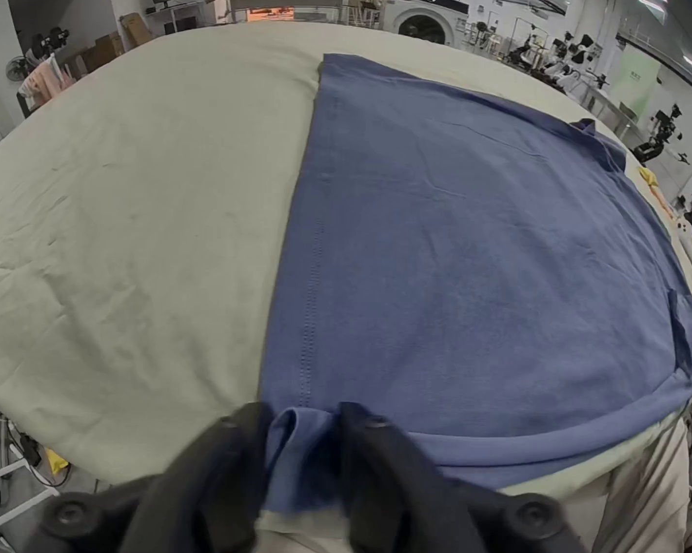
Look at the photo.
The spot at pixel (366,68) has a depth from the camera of 30.7 centimetres.
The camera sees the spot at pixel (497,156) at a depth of 26.9 centimetres.
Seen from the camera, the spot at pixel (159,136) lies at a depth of 19.7 centimetres.
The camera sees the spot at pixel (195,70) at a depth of 29.6 centimetres.
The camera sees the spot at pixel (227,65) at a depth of 30.6 centimetres.
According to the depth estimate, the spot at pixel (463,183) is 23.8 centimetres from the camera.
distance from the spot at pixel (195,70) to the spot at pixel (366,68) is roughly 25.1 centimetres
